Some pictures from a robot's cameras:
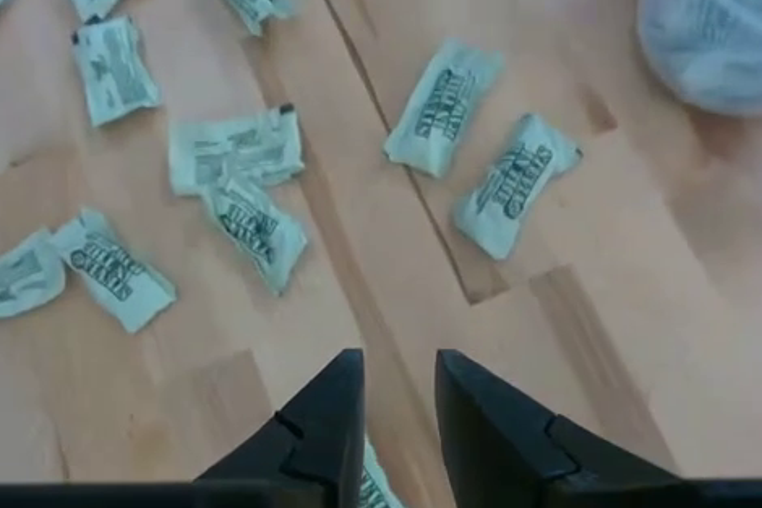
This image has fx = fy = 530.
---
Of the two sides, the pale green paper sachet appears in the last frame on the left.
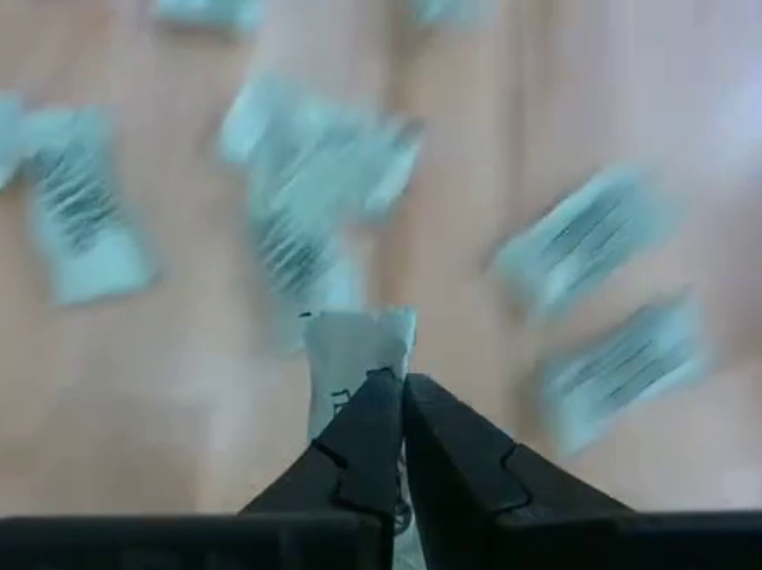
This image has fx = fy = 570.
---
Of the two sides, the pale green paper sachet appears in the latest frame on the right.
